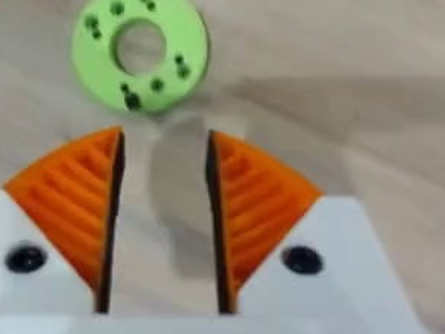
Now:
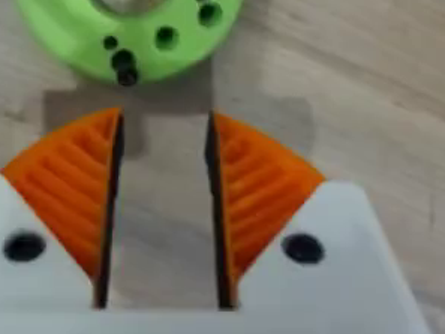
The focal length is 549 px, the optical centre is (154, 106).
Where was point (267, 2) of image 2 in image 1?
[227, 70]
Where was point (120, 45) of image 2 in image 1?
[130, 89]
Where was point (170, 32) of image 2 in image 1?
[161, 82]
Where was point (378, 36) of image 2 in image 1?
[302, 93]
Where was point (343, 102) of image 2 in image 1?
[283, 138]
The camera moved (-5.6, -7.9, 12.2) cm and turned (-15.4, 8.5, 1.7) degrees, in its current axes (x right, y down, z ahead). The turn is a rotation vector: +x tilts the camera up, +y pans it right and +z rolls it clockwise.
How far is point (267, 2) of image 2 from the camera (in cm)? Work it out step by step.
Match in image 1: (227, 70)
Lens distortion: small
With the camera's turn undone = (227, 70) rotated by (15.4, -8.5, -1.7) degrees = (143, -85)
Parallax in x = 143 - 267 = -124 px
Pixels from centre = 143 - 154 = -11 px
Depth = (focal length * move right - pixels from centre * move ahead) / parallax = (549 * (-5.6) - (-11) * 12.2) / (-124) = (-3074.4 - (-134.2)) / (-124) = -2940.2 / (-124) = 23.7 cm
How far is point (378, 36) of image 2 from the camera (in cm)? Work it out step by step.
Match in image 1: (302, 93)
Lens distortion: small
With the camera's turn undone = (302, 93) rotated by (15.4, -8.5, -1.7) degrees = (219, -60)
Parallax in x = 219 - 378 = -159 px
Pixels from centre = 219 - 154 = 65 px
Depth = (focal length * move right - pixels from centre * move ahead) / parallax = (549 * (-5.6) - 65 * 12.2) / (-159) = (-3074.4 - 793) / (-159) = -3867.4 / (-159) = 24.3 cm
